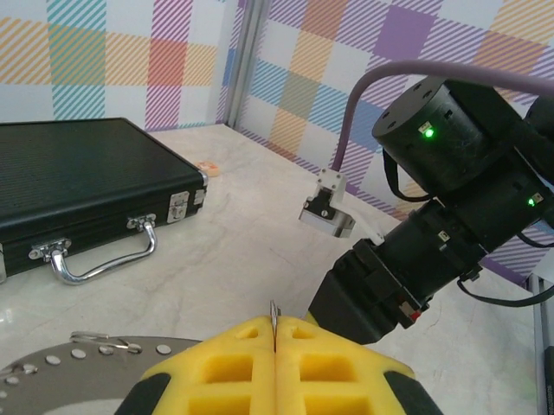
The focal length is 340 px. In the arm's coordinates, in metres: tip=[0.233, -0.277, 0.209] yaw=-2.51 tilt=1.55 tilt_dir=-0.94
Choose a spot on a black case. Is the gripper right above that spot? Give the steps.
Black case: at (78, 177)
Going straight down, the gripper lands: below the image
Error right in the image ≈ -0.181 m
Error up in the image ≈ 0.265 m
Image right, in the arm's axes = (cos(yaw), sin(yaw)) = (cos(-2.51), sin(-2.51)) = (-0.807, -0.590)
Image up, in the arm's axes = (-sin(yaw), cos(yaw)) = (0.590, -0.807)
Move = error right * image right + error up * image up = -0.181 * (-0.807, -0.590) + 0.265 * (0.590, -0.807) = (0.302, -0.107) m
Goal = tip + move = (0.233, -0.277) + (0.302, -0.107) = (0.535, -0.384) m
Length of the move = sqrt(0.302^2 + (-0.107)^2) = 0.320 m
Lined up (within 0.02 m)? 0.320 >= 0.02, so no
